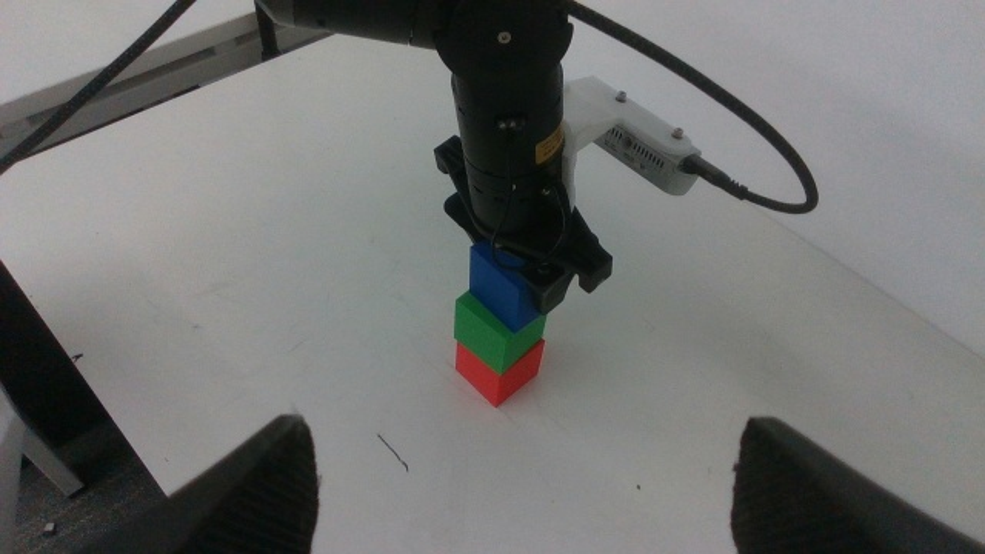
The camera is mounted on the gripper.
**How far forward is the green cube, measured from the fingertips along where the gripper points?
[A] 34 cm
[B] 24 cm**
A

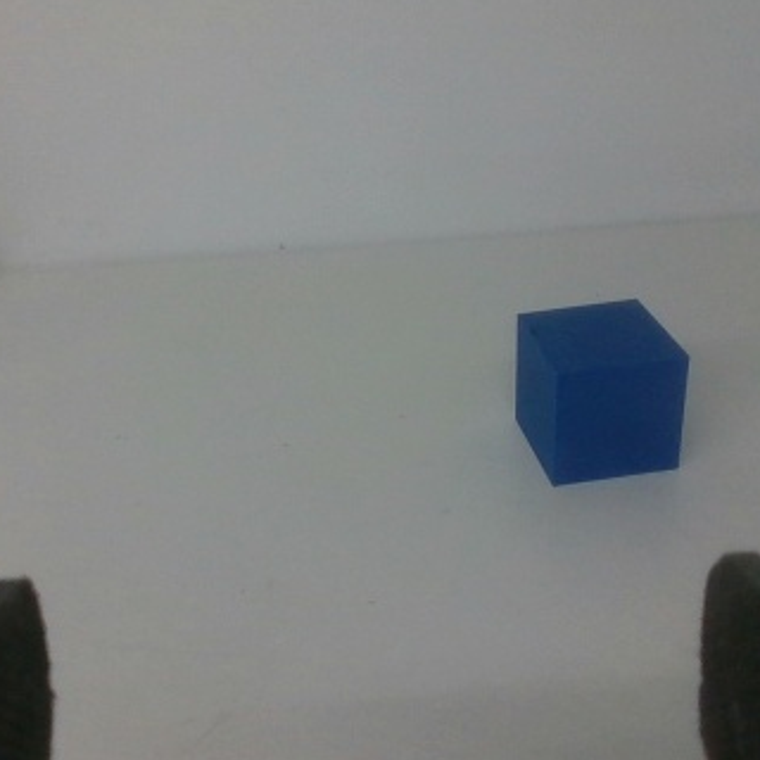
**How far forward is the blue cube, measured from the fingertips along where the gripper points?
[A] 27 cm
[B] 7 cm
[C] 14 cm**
A

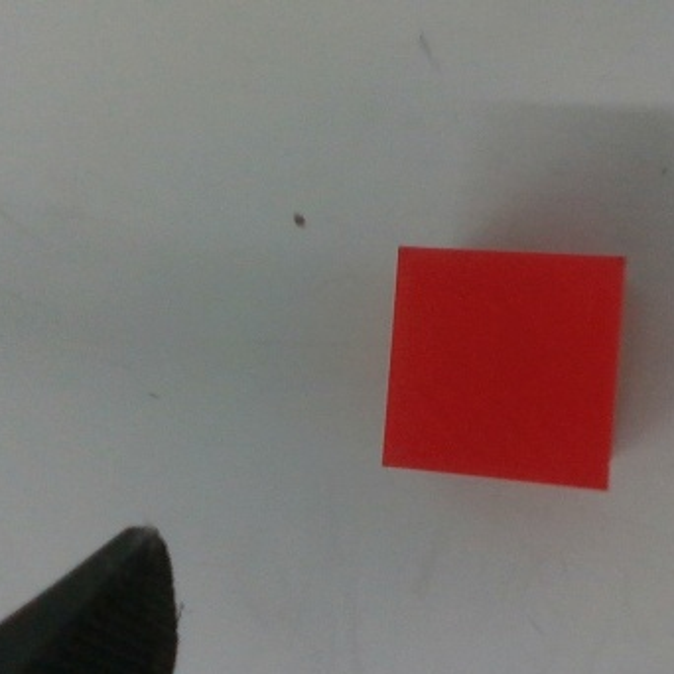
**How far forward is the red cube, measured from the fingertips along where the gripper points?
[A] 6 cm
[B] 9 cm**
B

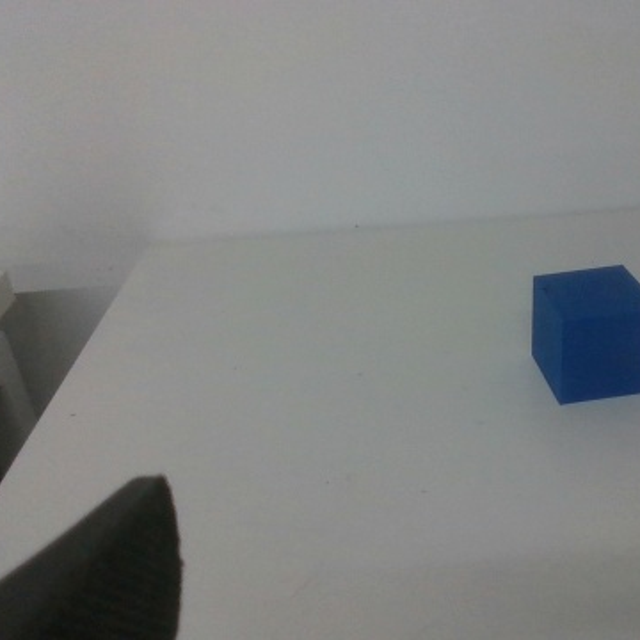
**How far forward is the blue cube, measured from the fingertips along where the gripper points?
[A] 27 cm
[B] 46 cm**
A

